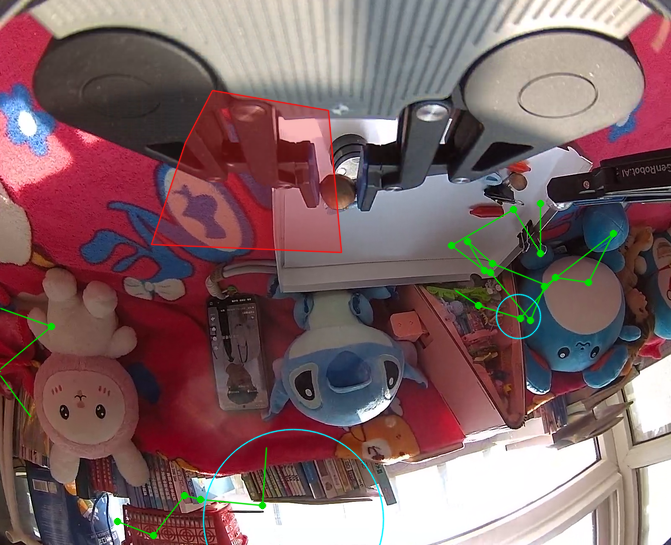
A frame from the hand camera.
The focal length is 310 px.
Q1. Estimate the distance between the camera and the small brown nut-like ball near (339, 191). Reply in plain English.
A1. The distance from the camera to the small brown nut-like ball near (339, 191) is 0.118 m.

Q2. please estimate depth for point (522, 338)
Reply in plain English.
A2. The distance between the camera and point (522, 338) comes out to 0.358 m.

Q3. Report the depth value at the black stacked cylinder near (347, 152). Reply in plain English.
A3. The camera is separated from the black stacked cylinder near (347, 152) by 0.215 m.

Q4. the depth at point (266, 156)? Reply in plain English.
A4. The depth of point (266, 156) is 0.078 m.

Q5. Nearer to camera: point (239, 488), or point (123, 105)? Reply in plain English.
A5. Weighing point (239, 488) against point (123, 105) for camera distance, the nearer is point (123, 105).

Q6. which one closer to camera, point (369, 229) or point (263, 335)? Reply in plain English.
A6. Between point (369, 229) and point (263, 335), the one more in the foreground is point (369, 229).

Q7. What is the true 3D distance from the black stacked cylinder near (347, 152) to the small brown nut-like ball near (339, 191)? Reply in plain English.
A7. The distance from the black stacked cylinder near (347, 152) to the small brown nut-like ball near (339, 191) is 0.114 m.

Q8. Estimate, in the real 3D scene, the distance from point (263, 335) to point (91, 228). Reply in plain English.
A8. The real-world distance between point (263, 335) and point (91, 228) is approximately 0.263 m.

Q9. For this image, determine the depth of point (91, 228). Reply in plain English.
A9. The distance between the camera and point (91, 228) comes out to 0.245 m.

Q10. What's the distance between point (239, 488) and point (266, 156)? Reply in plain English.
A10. The straight-line distance between point (239, 488) and point (266, 156) is 0.544 m.

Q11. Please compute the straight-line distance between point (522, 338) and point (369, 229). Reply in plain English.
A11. Straight-line distance, point (522, 338) to point (369, 229): 0.249 m.

